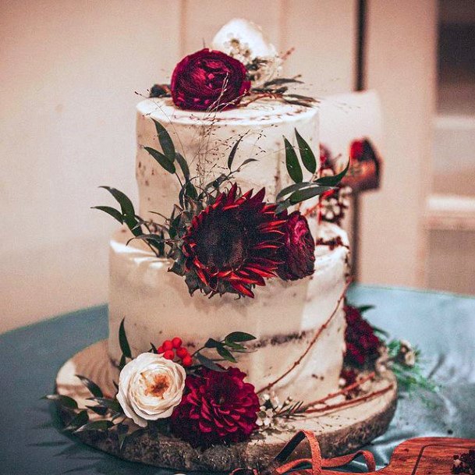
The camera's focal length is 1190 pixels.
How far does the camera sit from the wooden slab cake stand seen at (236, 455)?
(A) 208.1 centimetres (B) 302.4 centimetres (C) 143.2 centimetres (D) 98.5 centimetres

D

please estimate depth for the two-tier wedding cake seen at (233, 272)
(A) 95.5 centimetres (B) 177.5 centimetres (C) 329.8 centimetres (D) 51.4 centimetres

A

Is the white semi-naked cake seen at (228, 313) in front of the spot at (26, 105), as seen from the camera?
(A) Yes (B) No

A

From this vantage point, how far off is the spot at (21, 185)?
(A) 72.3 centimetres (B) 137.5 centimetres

B

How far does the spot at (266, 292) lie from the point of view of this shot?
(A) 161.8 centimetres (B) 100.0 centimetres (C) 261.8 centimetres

B

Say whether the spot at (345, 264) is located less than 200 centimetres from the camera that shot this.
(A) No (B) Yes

B

